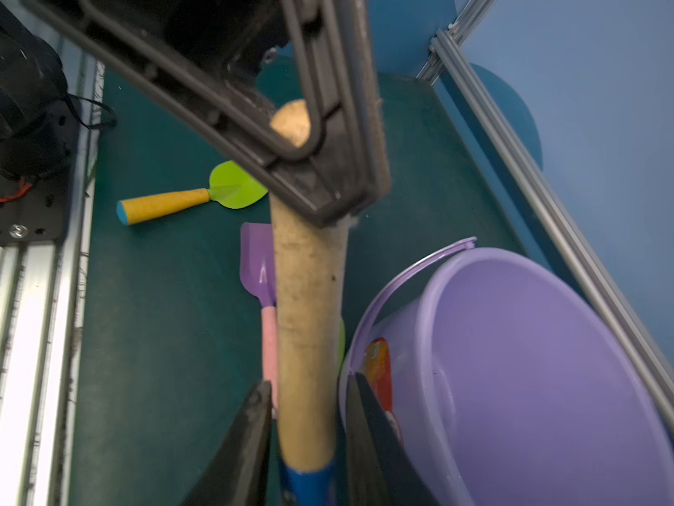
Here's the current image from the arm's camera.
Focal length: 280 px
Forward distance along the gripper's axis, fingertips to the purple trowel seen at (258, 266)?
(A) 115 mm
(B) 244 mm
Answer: (B)
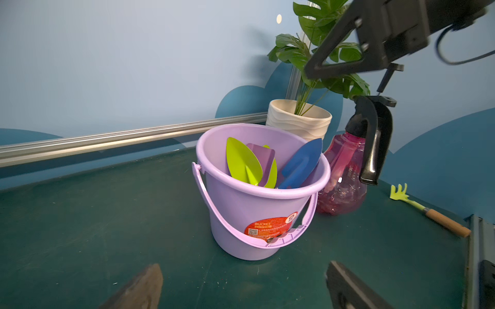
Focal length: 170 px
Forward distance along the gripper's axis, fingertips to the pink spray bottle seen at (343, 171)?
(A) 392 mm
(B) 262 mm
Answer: (B)
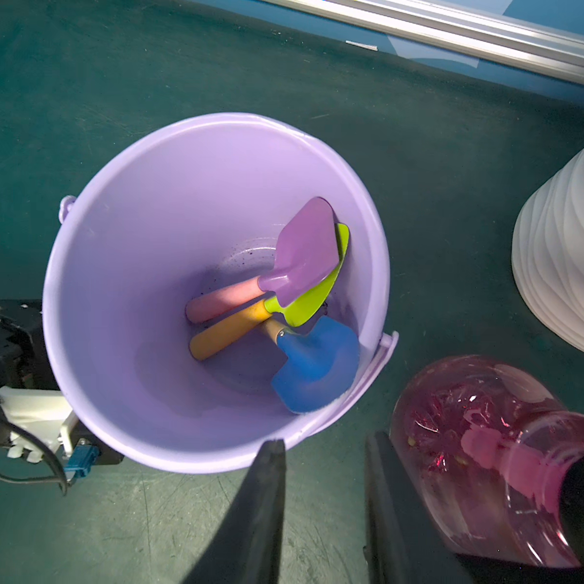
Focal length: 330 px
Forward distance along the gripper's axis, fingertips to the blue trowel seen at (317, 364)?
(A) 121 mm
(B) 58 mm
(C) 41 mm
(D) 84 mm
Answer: (D)
